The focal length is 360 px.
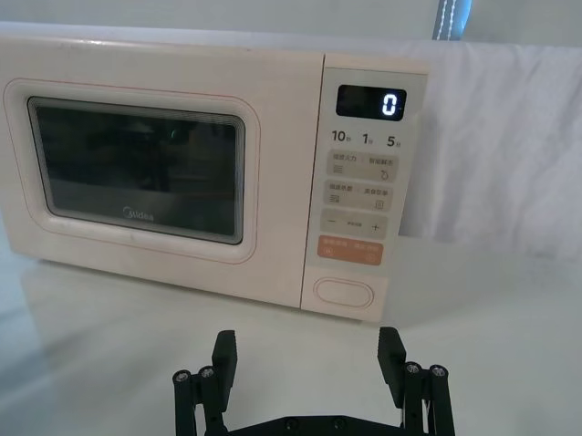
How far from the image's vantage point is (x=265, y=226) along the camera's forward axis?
0.341 m

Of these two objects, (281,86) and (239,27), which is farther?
(239,27)

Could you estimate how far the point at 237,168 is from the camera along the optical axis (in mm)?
330

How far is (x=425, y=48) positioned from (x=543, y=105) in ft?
0.659

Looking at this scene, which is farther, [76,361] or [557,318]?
[557,318]

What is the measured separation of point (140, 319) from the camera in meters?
0.353

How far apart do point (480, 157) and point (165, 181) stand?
50.8cm

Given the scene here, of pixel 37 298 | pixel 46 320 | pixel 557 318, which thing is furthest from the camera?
pixel 557 318

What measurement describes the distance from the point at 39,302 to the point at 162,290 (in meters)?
0.120

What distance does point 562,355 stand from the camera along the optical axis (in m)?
0.352

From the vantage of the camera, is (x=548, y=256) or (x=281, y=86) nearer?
(x=281, y=86)

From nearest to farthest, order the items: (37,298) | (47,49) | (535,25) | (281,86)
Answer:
(281,86)
(47,49)
(37,298)
(535,25)

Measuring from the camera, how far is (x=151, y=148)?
34.1 cm

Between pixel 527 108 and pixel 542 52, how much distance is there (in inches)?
3.11

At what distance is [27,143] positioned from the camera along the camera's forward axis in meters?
0.359

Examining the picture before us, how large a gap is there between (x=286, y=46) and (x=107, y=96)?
338 millimetres

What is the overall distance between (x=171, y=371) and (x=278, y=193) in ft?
0.580

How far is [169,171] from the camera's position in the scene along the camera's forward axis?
347 millimetres

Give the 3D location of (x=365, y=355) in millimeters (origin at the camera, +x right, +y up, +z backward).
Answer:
(69, -128, -332)

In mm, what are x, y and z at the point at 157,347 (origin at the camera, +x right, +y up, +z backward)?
(-120, -117, -320)

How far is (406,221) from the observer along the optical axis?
66.5 centimetres

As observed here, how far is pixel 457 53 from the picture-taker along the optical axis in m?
0.557

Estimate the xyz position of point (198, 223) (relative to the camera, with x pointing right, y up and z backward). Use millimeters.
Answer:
(-93, -5, -362)
